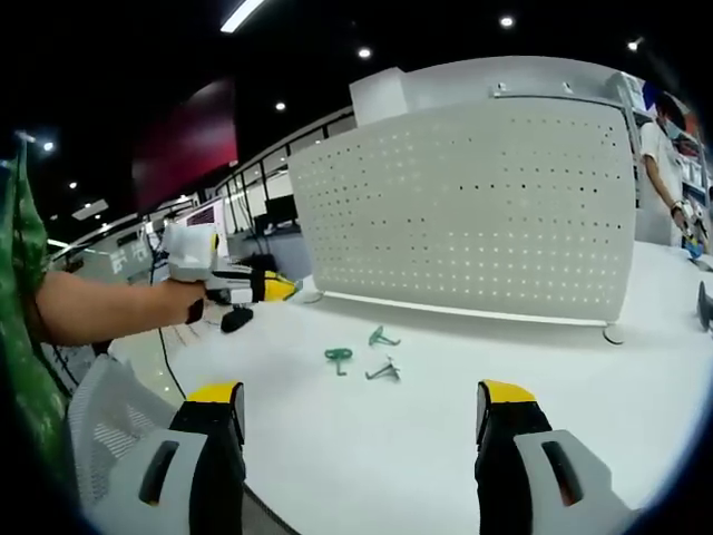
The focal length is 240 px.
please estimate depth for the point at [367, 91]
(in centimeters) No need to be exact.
approx. 225 cm
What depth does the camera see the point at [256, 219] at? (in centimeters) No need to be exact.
approx. 269 cm
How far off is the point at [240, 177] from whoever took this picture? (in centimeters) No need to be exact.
approx. 493 cm
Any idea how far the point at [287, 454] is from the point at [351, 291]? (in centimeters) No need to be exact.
approx. 40 cm
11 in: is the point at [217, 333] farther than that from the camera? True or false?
true
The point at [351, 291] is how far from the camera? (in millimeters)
approx. 560 mm
